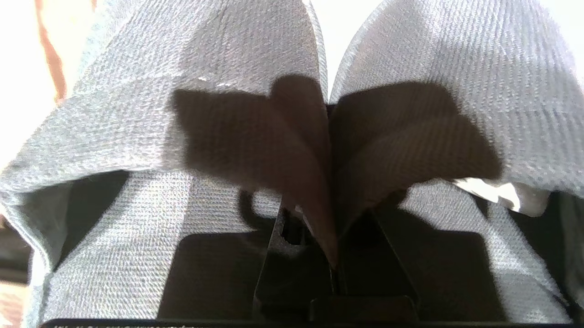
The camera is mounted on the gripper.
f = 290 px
**Question:** distance point (54,43) and point (34,37)
In metres, please. Digits only.
**Answer:** 0.032

**Question:** Need depth of point (34,37) from the camera. In metres, please. Digits only.
**Answer:** 0.452

**Question:** How far from the camera would you say point (70,50) is? In metres, please. Digits only.
**Answer:** 0.451

**Question:** How much distance lies between point (23,118) and point (70,50), point to point? In metres, please. Digits only.
**Answer:** 0.162

**Question:** Point (54,43) — depth? In metres, please. Digits only.
**Answer:** 0.451

**Question:** Depth of point (23,118) from the viewer? In metres, please. Digits only.
**Answer:** 0.501

